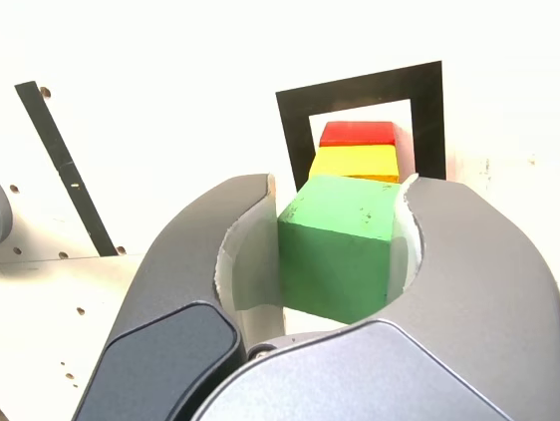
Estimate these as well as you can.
pixel (398,36) distance from viewpoint: 21.5 cm
estimated 3D distance, pixel (36,209) to pixel (150,330): 32.3 cm
pixel (132,208) observed depth: 30.9 cm
pixel (441,78) vs pixel (36,209) closest: pixel (441,78)
pixel (96,157) range from camera: 29.4 cm
